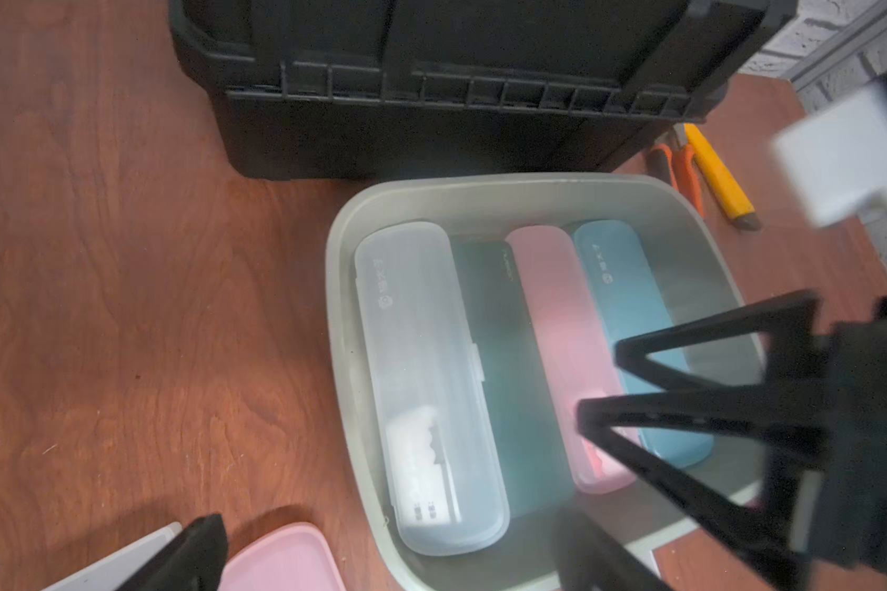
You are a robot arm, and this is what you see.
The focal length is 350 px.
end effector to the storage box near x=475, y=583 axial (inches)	2
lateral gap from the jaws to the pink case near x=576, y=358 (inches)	right: 6
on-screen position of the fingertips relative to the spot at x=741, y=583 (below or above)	above
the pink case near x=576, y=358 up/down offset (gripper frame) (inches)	down: 3
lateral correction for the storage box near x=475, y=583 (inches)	right: 2
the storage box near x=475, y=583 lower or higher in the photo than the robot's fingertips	lower
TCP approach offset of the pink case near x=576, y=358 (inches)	8
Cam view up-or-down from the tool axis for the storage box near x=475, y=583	down
